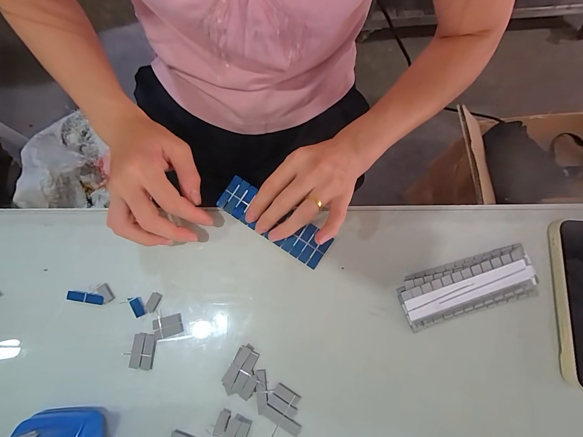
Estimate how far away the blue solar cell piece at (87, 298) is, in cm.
28.7
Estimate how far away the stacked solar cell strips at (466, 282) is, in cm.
27.6
